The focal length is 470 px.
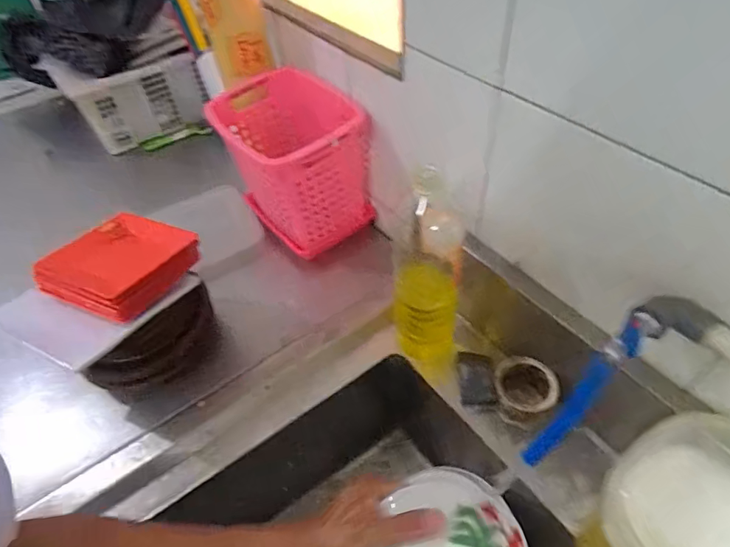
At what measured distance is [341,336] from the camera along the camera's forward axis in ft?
2.361

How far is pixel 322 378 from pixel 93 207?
934mm

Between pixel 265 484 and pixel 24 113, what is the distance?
47.04 inches

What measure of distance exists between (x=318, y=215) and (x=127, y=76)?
22.14 inches

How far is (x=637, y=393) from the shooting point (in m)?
0.561

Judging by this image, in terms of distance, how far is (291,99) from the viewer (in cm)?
80.4

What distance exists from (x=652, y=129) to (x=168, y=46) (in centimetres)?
100.3

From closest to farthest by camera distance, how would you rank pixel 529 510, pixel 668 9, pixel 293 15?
pixel 668 9 < pixel 529 510 < pixel 293 15

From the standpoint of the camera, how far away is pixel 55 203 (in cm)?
125.2

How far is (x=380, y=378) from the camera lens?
2.235 ft

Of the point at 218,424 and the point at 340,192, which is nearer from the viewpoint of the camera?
the point at 218,424

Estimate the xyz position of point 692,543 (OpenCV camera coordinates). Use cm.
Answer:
(30.0, 24.8, 42.8)

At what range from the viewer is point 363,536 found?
0.389m

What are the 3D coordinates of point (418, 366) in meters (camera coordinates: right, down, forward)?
(0.076, 0.133, 0.669)

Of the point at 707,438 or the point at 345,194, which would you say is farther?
the point at 345,194

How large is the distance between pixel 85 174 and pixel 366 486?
116.8cm

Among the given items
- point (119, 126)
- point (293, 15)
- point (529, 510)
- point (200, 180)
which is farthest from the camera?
point (200, 180)

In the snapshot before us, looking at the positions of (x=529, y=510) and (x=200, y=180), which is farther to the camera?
(x=200, y=180)

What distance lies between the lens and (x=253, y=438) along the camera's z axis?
2.085 ft

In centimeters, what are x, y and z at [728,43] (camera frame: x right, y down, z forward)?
(35.9, -22.7, 46.3)

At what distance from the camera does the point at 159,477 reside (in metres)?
0.608

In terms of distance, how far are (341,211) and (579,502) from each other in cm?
53.5

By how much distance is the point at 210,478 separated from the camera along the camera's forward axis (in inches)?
23.77
